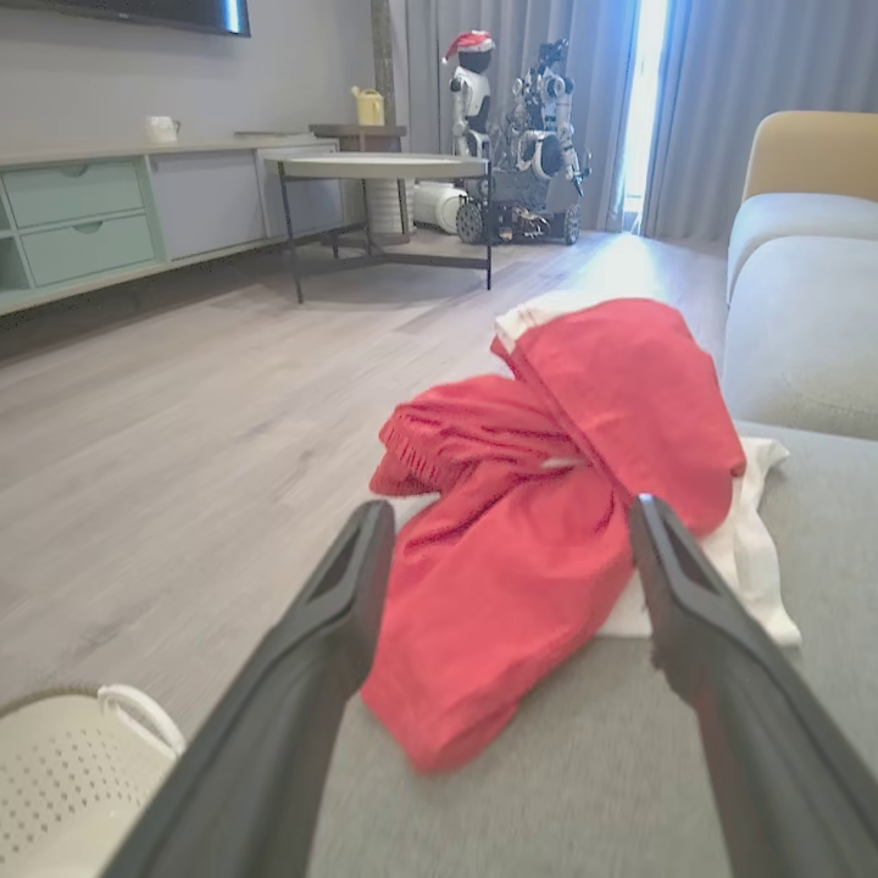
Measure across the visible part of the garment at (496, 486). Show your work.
Real size ≈ 14.3 cm
Edge pixels: (415, 400), (610, 607)
Apparent size = √((610 - 415)² + (607 - 400)²) = 284 px
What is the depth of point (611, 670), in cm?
26.6
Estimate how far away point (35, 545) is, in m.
0.923
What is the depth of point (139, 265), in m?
1.847
